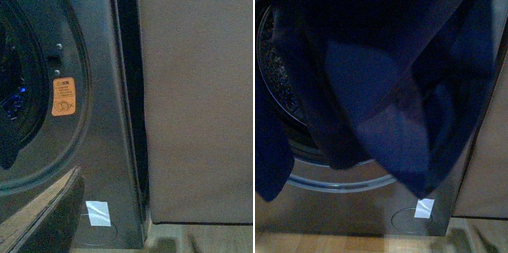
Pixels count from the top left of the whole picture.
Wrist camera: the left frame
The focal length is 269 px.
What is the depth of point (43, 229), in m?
0.072
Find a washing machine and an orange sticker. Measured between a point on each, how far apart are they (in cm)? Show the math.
Washing machine: at (97, 79), depth ≈ 38.6 cm
Orange sticker: at (63, 97), depth ≈ 40.5 cm
Gap in the image plane ≈ 6.2 cm
Depth gap = 40.5 − 38.6 = 1.9 cm
Distance = √(gap in the image plane² + depth gap²) = √(6.2² + 1.9²) = 6.5 cm
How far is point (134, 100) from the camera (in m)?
0.446
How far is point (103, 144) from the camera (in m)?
0.448
